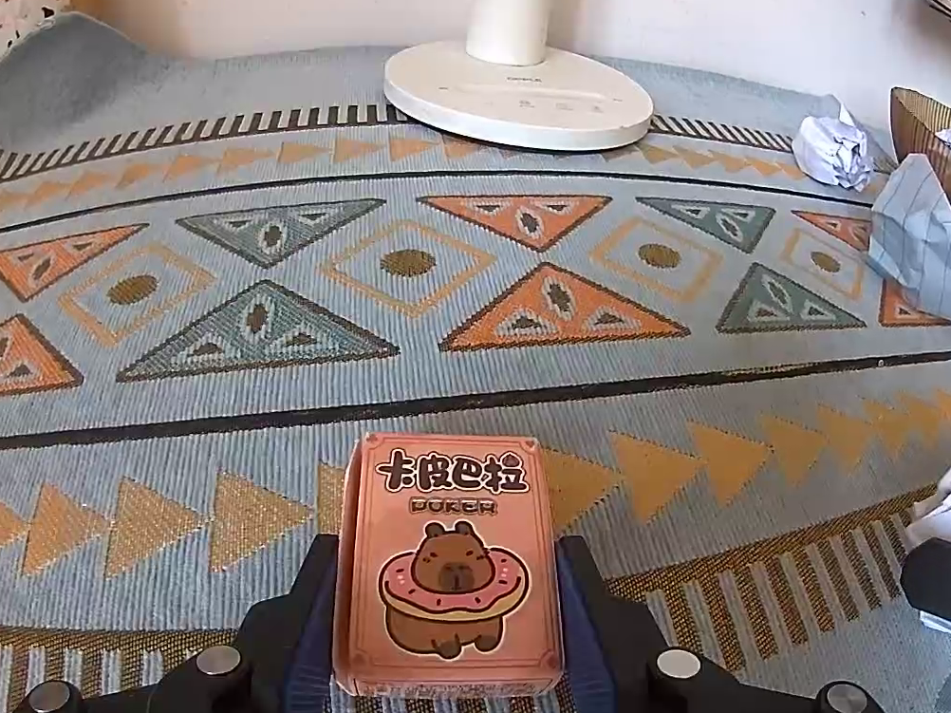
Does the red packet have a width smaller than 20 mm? no
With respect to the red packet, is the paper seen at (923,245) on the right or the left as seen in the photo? right
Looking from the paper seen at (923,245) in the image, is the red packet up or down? down
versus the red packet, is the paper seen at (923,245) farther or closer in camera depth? farther
